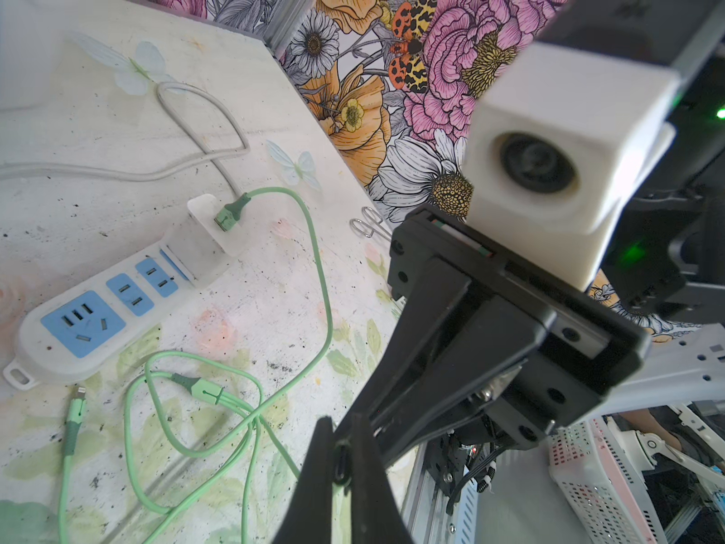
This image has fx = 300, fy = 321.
[request] Is pixel [181, 513] out past 41 cm from the camera? Return JSON.
[reply] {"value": false}
[request] I need to know if pixel [161, 63] is closer than 20 cm to the camera. Return JSON.
[reply] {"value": false}
[request] How far off is pixel [74, 187] from whoever took this picture? Use cm. Return JSON.
[reply] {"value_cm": 25.3}
